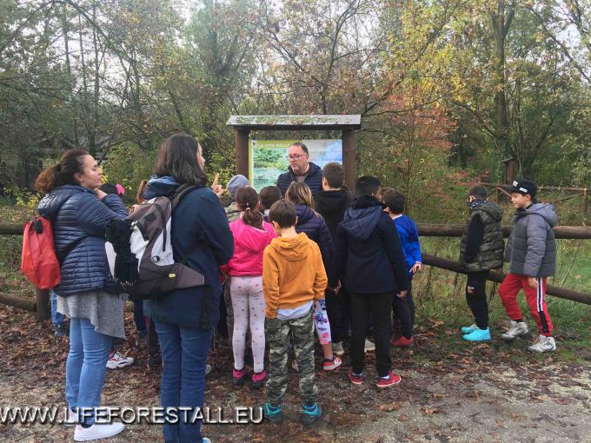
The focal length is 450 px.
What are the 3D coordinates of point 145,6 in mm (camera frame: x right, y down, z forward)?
(-3358, -4824, 10166)

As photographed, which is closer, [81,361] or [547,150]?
[81,361]

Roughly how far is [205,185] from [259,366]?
68.3 inches

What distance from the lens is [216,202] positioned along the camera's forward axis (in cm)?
269

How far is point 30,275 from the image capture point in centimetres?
292

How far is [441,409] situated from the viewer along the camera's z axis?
3.39 m

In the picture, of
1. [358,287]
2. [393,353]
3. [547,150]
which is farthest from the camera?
[547,150]

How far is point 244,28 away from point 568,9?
36.2ft

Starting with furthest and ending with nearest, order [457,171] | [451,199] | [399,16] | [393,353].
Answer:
[457,171], [451,199], [399,16], [393,353]

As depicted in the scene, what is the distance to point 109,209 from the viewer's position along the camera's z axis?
3.03m

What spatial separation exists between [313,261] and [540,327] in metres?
2.64

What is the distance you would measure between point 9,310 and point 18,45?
581cm

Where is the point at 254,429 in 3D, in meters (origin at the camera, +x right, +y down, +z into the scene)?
(-0.29, 1.47, 3.17)

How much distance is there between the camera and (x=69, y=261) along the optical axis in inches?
117

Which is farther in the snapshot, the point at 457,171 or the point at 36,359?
the point at 457,171

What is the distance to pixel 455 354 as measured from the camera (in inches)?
173

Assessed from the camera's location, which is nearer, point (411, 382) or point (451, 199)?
point (411, 382)

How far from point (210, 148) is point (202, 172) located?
806 cm

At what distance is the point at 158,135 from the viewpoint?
38.8 ft

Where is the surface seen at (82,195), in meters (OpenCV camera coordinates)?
(-1.39, -0.17, 2.97)

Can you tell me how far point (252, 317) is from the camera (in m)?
3.69

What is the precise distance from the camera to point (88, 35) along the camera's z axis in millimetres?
10317
